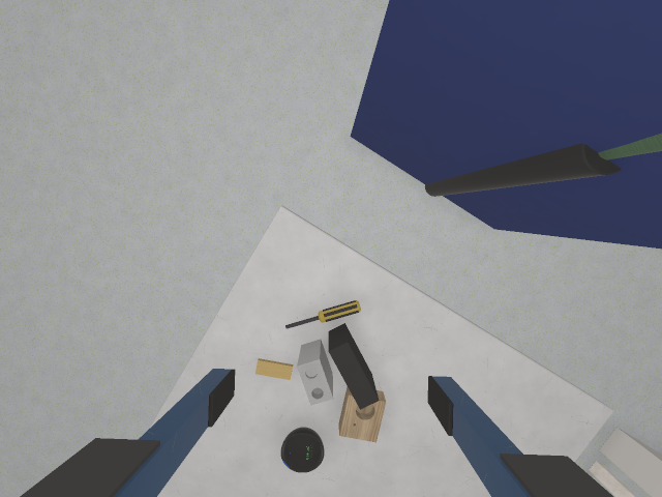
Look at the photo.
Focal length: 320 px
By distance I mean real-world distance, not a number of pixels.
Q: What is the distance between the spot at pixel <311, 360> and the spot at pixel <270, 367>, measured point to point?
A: 11 cm
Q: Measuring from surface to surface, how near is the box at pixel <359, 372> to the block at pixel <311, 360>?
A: 2 cm
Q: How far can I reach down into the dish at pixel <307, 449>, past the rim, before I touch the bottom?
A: 2 cm
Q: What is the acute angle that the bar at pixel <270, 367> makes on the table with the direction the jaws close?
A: 9°
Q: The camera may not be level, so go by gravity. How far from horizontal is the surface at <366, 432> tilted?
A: 0°
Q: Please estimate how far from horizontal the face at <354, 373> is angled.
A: 0°
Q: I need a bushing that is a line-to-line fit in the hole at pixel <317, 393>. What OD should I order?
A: 2 cm
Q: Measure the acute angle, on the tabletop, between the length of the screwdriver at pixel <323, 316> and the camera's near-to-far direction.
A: 76°
